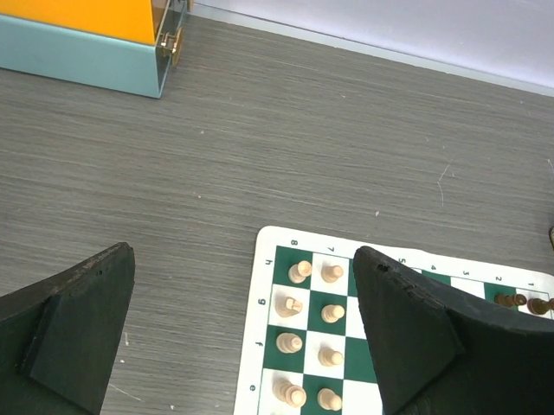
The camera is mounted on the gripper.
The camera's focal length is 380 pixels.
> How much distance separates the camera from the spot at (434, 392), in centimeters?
8.7 cm.
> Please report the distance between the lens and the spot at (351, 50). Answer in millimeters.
472 mm.
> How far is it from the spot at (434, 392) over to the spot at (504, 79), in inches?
21.2 in.
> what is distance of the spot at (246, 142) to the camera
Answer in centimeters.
39.6 cm.
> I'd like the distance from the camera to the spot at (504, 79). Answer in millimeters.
510 mm.
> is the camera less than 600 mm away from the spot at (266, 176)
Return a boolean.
True
